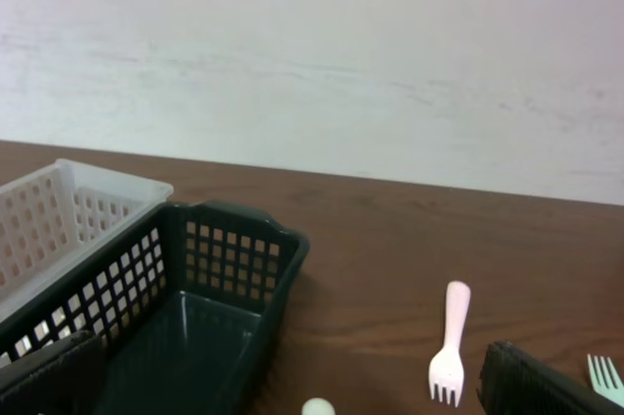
The gripper should point straight at the white plastic utensil at (446, 372). How far must it move in each in-plane direction? 11.9 centimeters to the right and 16.1 centimeters down.
Tell me the end-effector-frame translation to the white plastic fork at (607, 383). 25.0 centimeters to the right, 17.6 centimeters down and 16.5 centimeters forward to get there.
Forward distance along the tool axis, fingertips to the white plastic utensil at (446, 372)? About 16.1 centimeters.
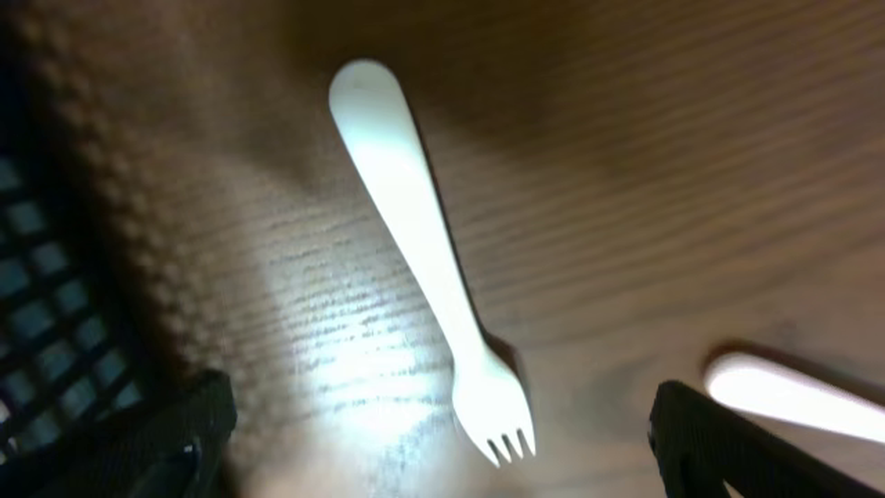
The gripper should point straight at the white plastic fork at (367, 101). How far must it move in each in-plane direction? 2.3 centimeters to the left and 5.4 centimeters up.
Forward distance along the tool axis, fingertips to the white plastic fork at (367, 101)? About 7.5 centimeters.
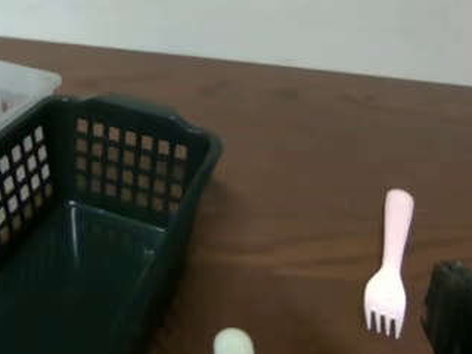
The gripper should point straight at the white plastic fork at (385, 297). How far must it move in each in-plane direction? 11.9 centimeters to the right and 16.1 centimeters down.
Forward distance along the tool axis, fingertips to the white plastic fork at (385, 297)? About 16.1 centimeters.
